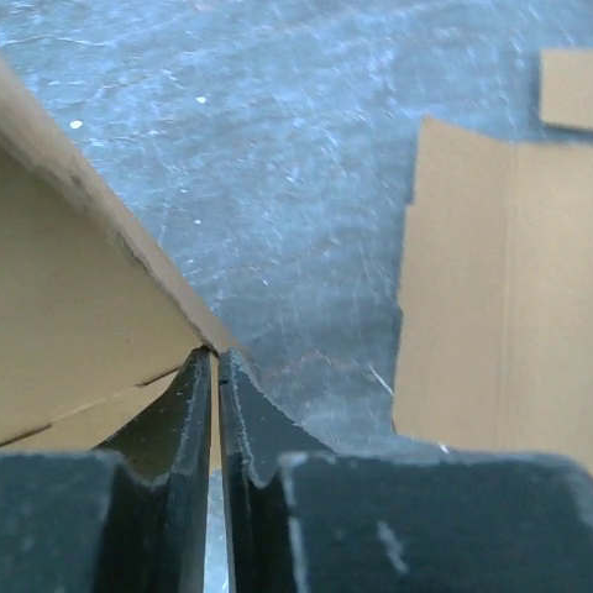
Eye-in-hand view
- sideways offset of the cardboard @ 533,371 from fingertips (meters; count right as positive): 0.155
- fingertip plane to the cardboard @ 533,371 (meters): 0.055
